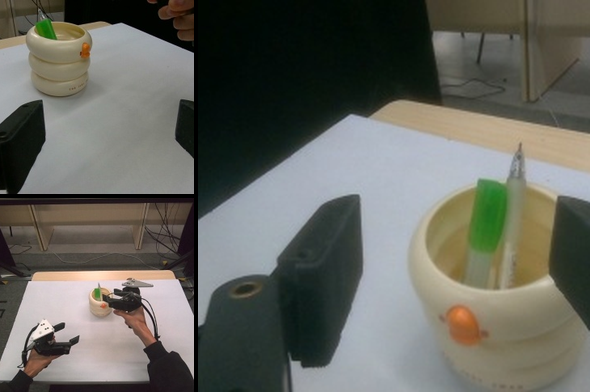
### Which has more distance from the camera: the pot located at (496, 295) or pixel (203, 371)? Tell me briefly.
The pot located at (496, 295), I'd say.

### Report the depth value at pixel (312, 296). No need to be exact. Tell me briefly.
Depth: 71 mm.

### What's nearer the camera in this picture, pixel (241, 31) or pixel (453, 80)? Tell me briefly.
The nearer one is pixel (241, 31).

